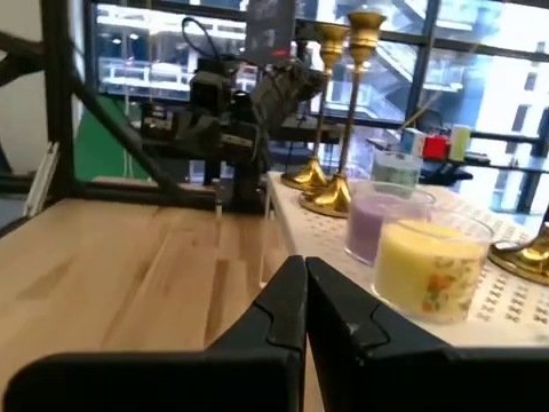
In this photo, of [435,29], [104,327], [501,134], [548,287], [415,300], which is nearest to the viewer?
[415,300]

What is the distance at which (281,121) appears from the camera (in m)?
0.802

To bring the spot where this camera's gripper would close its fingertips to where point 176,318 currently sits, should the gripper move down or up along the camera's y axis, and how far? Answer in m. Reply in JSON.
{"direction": "down", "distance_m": 0.105}

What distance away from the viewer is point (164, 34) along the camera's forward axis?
11.526 ft

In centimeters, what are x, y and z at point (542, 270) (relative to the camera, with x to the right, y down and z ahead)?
(17.1, 4.1, 23.3)

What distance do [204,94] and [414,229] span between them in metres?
0.460

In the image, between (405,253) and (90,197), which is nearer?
(405,253)

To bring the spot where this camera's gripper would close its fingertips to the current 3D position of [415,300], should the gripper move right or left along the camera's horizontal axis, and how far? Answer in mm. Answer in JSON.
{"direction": "right", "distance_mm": 55}

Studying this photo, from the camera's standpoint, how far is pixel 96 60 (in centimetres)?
352.7

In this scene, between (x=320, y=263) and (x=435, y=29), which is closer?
(x=320, y=263)

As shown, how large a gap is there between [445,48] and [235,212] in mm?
3902

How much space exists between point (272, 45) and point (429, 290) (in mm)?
1286

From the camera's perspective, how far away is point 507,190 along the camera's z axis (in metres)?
3.982

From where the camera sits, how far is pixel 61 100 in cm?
67.8

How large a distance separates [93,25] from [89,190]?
11.305 feet

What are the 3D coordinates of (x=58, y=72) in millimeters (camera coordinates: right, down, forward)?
(-390, -241, 665)

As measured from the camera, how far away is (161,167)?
0.747 m

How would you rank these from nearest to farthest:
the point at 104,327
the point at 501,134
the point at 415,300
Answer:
the point at 415,300 → the point at 104,327 → the point at 501,134

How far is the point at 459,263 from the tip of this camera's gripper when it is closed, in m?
0.091

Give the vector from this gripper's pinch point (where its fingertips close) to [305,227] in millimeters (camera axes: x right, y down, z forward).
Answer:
(13, -3, 172)

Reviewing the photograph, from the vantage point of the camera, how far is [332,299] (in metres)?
0.076

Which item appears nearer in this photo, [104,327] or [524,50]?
[104,327]

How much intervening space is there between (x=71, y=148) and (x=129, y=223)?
206 millimetres

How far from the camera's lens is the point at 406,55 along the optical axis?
372.9cm

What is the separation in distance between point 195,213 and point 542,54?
4.558 meters

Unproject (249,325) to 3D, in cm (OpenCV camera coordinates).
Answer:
(-0.4, 2.1, 6.5)

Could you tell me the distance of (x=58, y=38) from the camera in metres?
0.649
